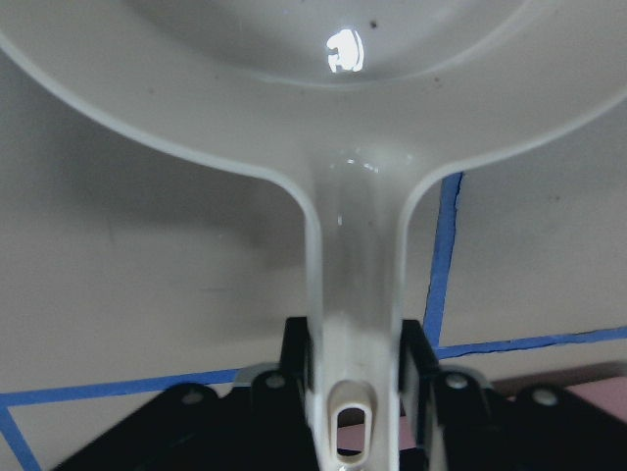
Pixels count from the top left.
distance camera the dustpan handle at <354, 294>
I need it in centimetres. From the lens, the dustpan handle at <354, 294> is about 14.5 cm away.
Next, the distance between pixel <586, 133> and the dustpan handle at <354, 294>. I need it in centimetres. Measured in 3D, the distance from pixel <586, 133> to the dustpan handle at <354, 294> is 14.3 cm.
As seen in the photo, which lies farther from the camera: pixel <531, 396> or pixel <170, 328>? For pixel <531, 396> versus pixel <170, 328>, the deeper object is pixel <170, 328>.
